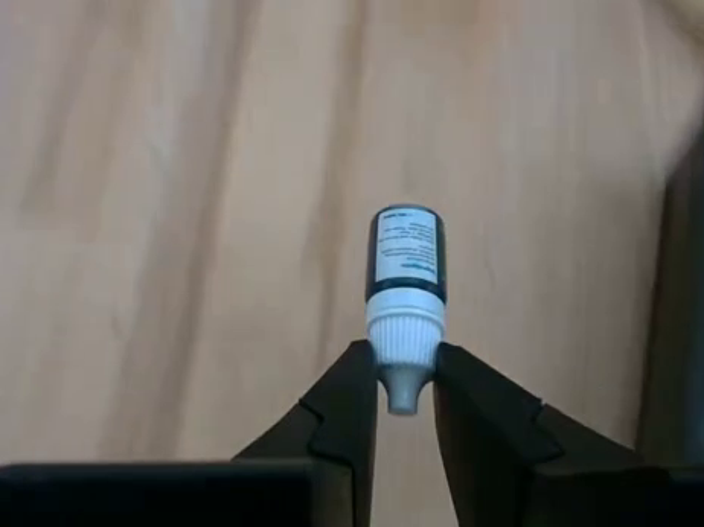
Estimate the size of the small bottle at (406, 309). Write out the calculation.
Actual size ≈ 5.0 cm
Edges: (406, 204), (406, 415)
Size in the image = 415 − 204 = 211 px
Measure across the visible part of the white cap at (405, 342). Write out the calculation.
Actual size ≈ 2.7 cm
Edges: (405, 288), (405, 415)
Size in the image = 415 − 288 = 127 px
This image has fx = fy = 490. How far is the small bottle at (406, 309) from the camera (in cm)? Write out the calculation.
Distance from the camera = focal length × actual size / size in the image = 490 × 5.0 / 211 = 11.6 cm
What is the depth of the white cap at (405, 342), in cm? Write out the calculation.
Distance from the camera = focal length × actual size / size in the image = 490 × 2.7 / 127 = 10.4 cm
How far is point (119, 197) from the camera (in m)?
0.19
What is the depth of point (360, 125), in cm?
19.9
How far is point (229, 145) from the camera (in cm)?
19.7
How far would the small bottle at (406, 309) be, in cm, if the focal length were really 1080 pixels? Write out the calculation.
Distance from the camera = focal length × actual size / size in the image = 1080 × 5.0 / 211 = 25.6 cm
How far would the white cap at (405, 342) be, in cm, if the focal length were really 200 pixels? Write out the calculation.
Distance from the camera = focal length × actual size / size in the image = 200 × 2.7 / 127 = 4.3 cm
